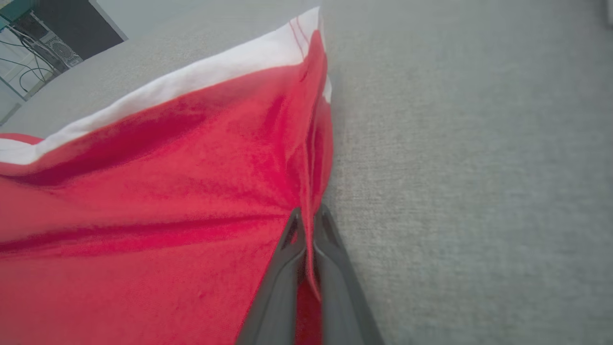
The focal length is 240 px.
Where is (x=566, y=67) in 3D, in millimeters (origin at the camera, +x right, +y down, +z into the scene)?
(109, -52, 92)

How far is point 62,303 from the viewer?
0.107m

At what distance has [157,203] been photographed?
0.380ft

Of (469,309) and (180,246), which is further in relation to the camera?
(180,246)

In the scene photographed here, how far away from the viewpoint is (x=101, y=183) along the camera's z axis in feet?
0.436

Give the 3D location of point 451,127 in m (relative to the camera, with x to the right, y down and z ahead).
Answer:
(0.060, -0.027, 0.095)

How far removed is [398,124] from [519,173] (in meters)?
0.048

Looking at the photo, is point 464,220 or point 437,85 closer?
point 464,220

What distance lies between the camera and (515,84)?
95 mm

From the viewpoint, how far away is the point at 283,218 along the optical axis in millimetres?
99

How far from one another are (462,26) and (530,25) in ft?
0.099

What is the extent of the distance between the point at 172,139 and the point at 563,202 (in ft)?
0.568

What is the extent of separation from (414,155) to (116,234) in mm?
146

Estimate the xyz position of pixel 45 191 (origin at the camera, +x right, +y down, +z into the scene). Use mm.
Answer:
(-161, 0, 139)

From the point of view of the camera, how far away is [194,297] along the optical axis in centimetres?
9.4

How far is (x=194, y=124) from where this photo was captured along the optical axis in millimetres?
129

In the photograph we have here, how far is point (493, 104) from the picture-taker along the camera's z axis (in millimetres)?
94

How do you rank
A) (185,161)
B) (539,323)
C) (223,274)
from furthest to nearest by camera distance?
(185,161) > (223,274) > (539,323)

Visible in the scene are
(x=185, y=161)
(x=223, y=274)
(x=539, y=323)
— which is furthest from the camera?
(x=185, y=161)

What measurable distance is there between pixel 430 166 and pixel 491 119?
0.105ft

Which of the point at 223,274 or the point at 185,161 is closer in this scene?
the point at 223,274

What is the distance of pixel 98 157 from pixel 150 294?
3.55 inches

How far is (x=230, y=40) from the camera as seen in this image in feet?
0.651
